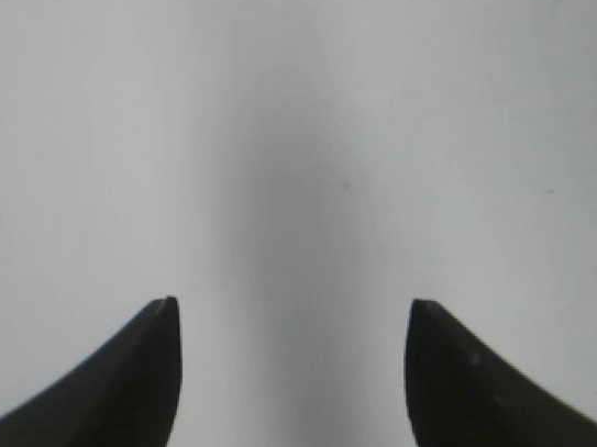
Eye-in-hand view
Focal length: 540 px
The point at (264,4) lies at roughly 31.5 centimeters from the camera.
The distance from the camera to the point at (471,174) is 29.9 centimeters.
Seen from the camera, the point at (419,7) lies at a depth of 30.1 centimeters.
The range from the camera to the point at (63,179) is 33.6 centimeters.
The camera is separated from the point at (427,152) by 30.2 centimeters.
The real-world distance between the point at (471,174) and the point at (419,7) is approximately 9.8 centimeters.
